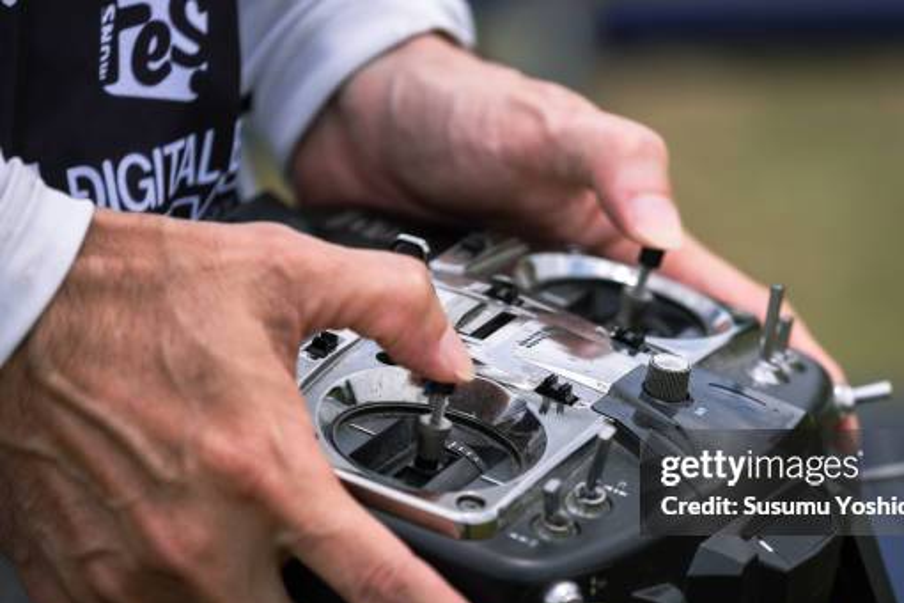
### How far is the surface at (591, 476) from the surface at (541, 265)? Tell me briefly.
It comes to 14.5 cm.

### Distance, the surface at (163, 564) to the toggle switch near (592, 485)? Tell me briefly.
They're about 10.7 cm apart.

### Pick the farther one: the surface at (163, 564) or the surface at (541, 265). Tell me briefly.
That would be the surface at (541, 265).

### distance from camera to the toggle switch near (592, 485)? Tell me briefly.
Roughly 55.8 cm from the viewpoint.

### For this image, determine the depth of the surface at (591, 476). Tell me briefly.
Estimated at 55.7 cm.

